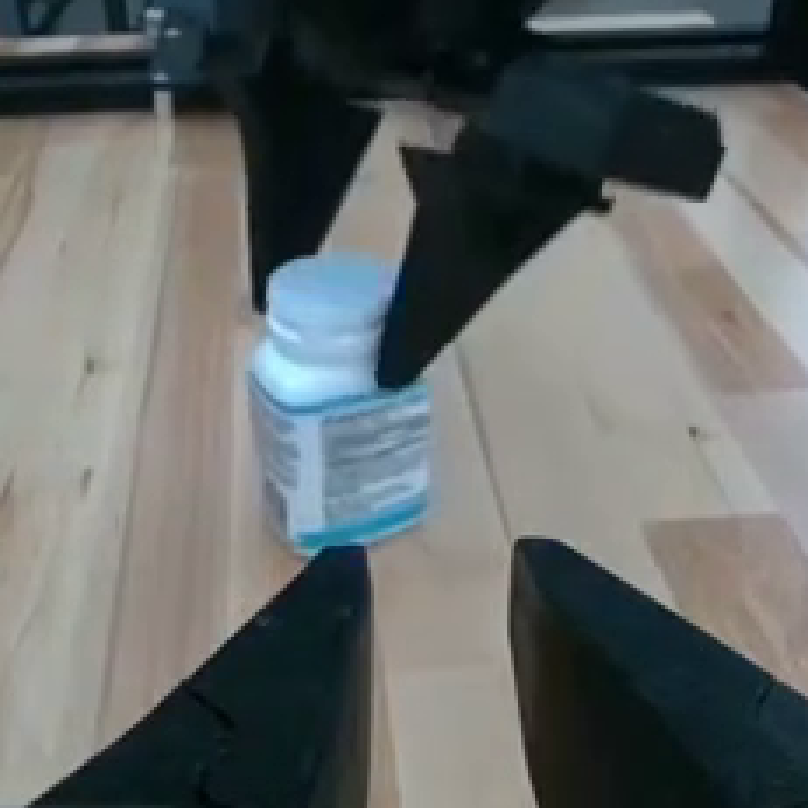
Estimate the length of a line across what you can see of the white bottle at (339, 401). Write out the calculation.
Physical size ≈ 5.3 cm
Opposite edges: (252, 412), (429, 390)
Size in pixels = √((429 - 252)² + (412 - 390)²) = 178 px
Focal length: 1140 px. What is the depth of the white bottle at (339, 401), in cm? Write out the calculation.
Depth = focal length × physical size / size in pixels = 1140 × 5.3 / 178 = 33.9 cm
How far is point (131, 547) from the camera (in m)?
0.36
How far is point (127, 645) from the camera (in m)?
0.33
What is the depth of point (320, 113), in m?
0.35
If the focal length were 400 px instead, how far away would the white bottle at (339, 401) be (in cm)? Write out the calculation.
Depth = focal length × physical size / size in pixels = 400 × 5.3 / 178 = 11.9 cm
